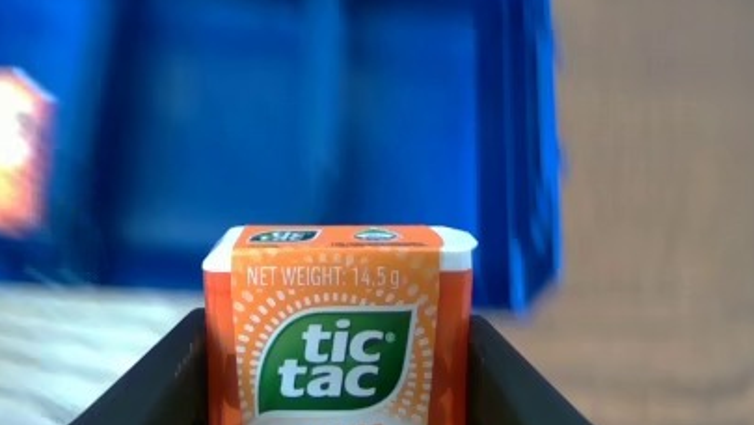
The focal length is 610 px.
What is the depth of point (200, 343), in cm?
8.3
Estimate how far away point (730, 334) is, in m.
0.326
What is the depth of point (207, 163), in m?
0.307
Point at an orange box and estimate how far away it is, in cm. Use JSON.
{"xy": [336, 301], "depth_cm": 7.2}
